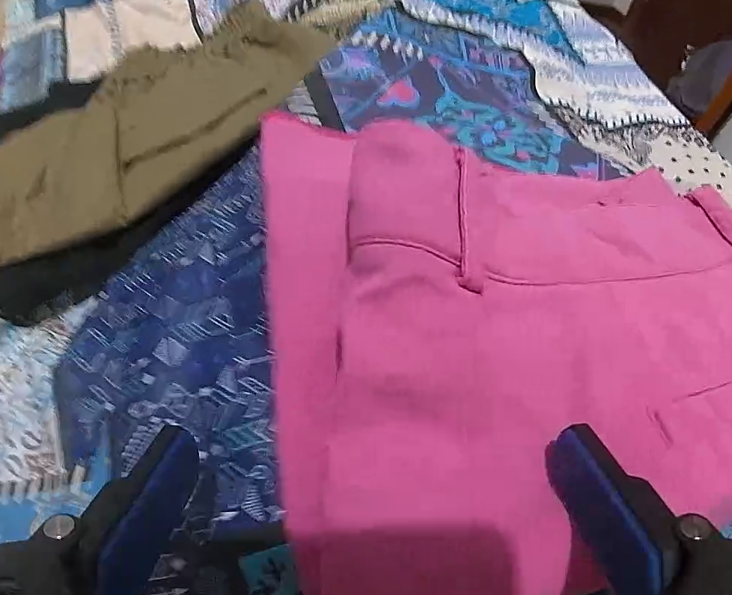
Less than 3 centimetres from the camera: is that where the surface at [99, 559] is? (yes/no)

No

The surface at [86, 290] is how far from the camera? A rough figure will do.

Around 27 centimetres

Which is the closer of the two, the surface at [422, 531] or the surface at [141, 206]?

The surface at [422, 531]

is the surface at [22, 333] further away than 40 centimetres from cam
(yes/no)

No

